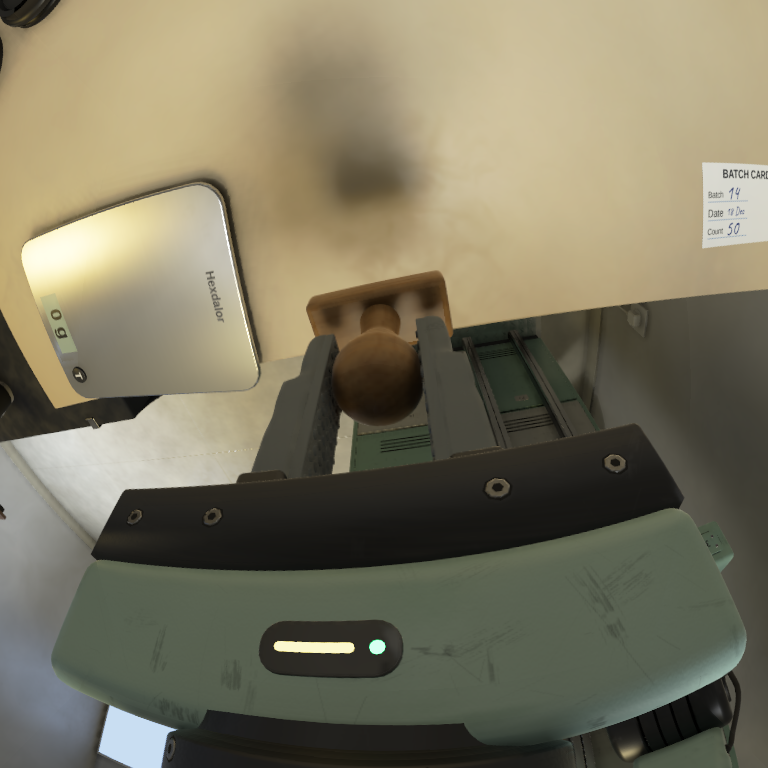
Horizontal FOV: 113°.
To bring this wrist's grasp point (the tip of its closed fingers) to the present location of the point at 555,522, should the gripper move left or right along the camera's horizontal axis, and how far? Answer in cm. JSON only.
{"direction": "right", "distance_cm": 2.7}

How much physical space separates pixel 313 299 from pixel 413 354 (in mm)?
66

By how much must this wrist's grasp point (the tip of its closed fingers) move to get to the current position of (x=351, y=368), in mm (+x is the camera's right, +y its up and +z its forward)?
(-8, -9, -33)

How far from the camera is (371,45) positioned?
0.592ft

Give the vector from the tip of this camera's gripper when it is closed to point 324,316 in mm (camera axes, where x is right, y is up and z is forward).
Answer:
(-24, 15, 15)

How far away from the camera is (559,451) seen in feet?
0.202

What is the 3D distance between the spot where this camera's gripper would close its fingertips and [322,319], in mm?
33

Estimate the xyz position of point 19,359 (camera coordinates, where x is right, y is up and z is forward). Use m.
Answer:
(-0.727, 0.049, 0.537)

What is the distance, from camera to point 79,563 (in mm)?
2027

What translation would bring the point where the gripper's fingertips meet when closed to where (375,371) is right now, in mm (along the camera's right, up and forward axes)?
(-1, -10, -35)

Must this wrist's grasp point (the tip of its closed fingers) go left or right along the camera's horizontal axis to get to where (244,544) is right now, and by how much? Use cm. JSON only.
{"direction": "left", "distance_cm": 2.1}

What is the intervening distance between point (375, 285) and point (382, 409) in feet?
0.226

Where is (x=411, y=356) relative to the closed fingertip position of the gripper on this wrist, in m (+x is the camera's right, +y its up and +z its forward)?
(0.011, -0.005, -0.028)

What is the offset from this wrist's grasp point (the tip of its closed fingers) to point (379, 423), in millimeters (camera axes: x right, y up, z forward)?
(0, -27, -24)

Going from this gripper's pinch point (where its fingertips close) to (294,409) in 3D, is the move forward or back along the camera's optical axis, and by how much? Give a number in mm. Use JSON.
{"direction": "back", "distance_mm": 42}

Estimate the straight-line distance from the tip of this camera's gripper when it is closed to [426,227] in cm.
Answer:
14.1

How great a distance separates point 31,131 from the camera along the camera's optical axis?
0.181 metres

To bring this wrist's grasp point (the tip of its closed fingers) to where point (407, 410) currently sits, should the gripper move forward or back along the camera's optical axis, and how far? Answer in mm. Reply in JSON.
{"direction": "back", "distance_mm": 26}

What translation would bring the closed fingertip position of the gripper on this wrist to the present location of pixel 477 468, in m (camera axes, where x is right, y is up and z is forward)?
(0.017, -0.028, -0.089)
